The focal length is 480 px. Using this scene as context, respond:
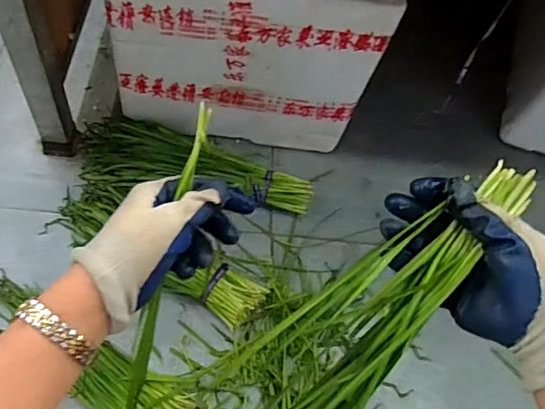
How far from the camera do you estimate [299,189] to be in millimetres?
891

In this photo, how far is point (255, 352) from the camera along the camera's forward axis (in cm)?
77.5

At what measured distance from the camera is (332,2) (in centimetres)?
70.3

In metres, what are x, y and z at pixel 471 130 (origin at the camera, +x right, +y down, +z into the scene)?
(0.415, -0.159, 1.105)

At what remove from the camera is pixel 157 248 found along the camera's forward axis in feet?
1.084

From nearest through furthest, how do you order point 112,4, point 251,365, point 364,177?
1. point 112,4
2. point 251,365
3. point 364,177

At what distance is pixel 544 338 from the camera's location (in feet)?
1.142

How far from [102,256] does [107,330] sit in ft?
0.180

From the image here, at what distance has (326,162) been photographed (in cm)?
100.2

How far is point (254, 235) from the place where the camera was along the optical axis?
88.2 centimetres

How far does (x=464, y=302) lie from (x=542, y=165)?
2.693 ft

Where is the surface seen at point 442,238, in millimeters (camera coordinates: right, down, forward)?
(131, 26, 407)

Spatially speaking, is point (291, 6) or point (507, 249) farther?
point (291, 6)

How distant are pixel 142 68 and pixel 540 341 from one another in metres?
0.686

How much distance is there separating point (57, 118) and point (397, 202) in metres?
0.629

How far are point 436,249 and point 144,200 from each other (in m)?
0.233

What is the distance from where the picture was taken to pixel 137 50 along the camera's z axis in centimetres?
77.1

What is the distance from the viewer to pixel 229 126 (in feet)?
3.171

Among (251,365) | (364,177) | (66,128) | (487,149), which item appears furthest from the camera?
(487,149)

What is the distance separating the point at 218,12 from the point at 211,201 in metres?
0.437

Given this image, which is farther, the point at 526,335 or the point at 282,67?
the point at 282,67

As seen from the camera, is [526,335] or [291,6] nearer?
[526,335]

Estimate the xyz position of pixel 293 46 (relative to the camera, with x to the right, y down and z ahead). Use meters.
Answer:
(0.028, -0.243, 0.755)
